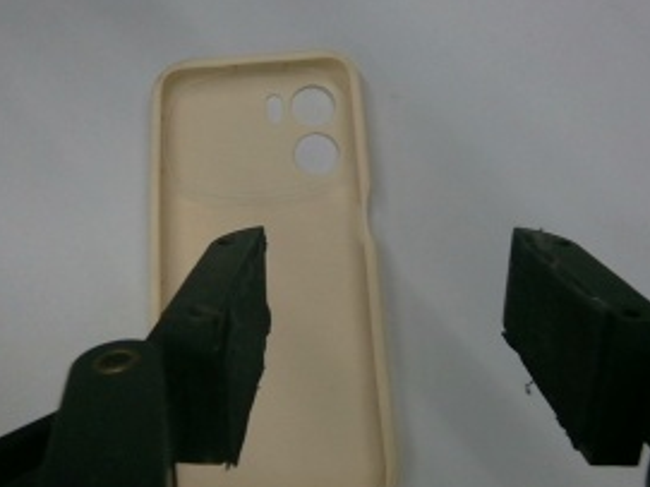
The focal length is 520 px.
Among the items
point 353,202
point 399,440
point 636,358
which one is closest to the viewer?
point 636,358

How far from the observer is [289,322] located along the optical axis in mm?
187

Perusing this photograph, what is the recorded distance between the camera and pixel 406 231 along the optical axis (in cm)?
19.4

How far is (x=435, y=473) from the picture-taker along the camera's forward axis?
6.83 inches

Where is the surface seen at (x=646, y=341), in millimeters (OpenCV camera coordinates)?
(42, 13, 67)

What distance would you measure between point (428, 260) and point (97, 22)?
0.556ft

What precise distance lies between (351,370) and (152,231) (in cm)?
8.9

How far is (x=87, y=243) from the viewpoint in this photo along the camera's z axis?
0.197m

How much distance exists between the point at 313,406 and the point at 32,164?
0.467 feet

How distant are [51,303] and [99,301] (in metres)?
0.017

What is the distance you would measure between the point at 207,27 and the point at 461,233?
0.444 ft

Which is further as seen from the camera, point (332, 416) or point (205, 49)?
point (205, 49)

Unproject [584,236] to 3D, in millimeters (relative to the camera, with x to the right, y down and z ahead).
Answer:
(97, -3, 192)

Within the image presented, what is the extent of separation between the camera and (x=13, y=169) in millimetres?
205

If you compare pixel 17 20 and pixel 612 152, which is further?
pixel 17 20

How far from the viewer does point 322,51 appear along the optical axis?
213 mm

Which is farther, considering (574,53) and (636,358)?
(574,53)

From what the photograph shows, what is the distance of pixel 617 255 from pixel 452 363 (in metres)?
0.075

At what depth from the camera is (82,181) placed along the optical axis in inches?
8.00

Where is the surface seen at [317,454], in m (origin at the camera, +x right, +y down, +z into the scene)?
(-0.002, 0.071, 0.176)

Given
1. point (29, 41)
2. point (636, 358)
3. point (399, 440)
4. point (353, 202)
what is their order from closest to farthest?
point (636, 358) → point (399, 440) → point (353, 202) → point (29, 41)

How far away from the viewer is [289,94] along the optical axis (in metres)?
0.210

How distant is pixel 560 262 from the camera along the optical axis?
7.9 centimetres
